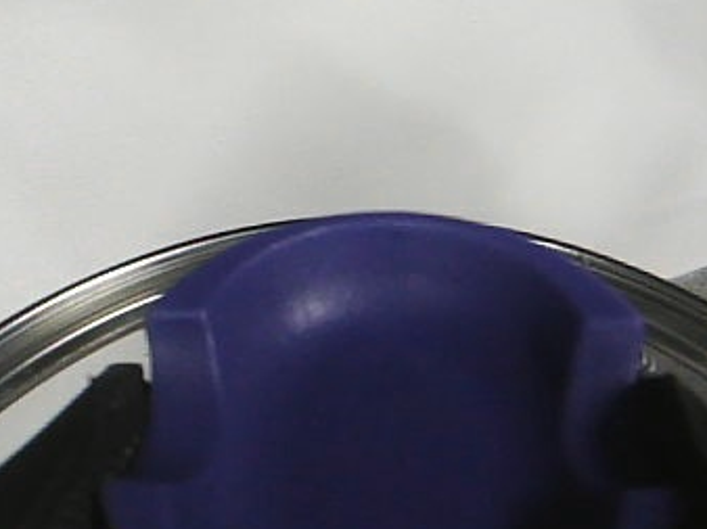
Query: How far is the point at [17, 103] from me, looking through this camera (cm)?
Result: The camera is 33.8 centimetres from the point at [17, 103].
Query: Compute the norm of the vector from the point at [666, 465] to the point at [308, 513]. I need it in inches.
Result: Somewhere around 1.5 inches.
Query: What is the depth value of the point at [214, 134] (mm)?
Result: I'd say 376 millimetres.
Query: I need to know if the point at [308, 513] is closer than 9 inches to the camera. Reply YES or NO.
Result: YES.
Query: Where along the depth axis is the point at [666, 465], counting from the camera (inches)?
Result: Close to 4.2 inches.
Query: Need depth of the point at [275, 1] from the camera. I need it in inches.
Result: It's 14.0 inches away.
